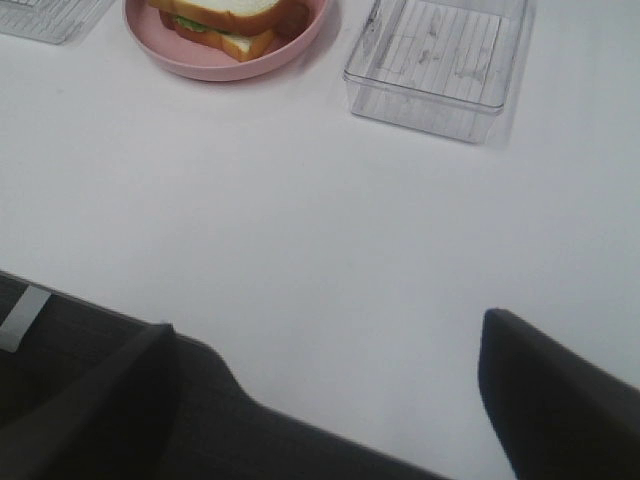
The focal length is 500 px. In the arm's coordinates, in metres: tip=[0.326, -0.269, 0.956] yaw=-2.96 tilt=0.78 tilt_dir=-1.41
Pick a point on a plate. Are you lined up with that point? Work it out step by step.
Plate: pixel (178, 55)
Going straight down, the gripper lands at: (303, 408)
Offset right in the image ~ -0.125 m
Offset up in the image ~ 0.325 m
Image right, in the arm's axes = (cos(yaw), sin(yaw)) = (cos(-2.96), sin(-2.96)) = (-0.984, -0.181)
Image up, in the arm's axes = (-sin(yaw), cos(yaw)) = (0.181, -0.984)
Move = offset right * image right + offset up * image up = -0.125 * (-0.984, -0.181) + 0.325 * (0.181, -0.984) = (0.182, -0.297) m
Target = tip + move = (0.326, -0.269) + (0.182, -0.297) = (0.508, -0.566) m
Distance to move = sqrt(0.182**2 + (-0.297)**2) = 0.348 m
Lined up (within 0.02 m)? 0.348 >= 0.02, so no
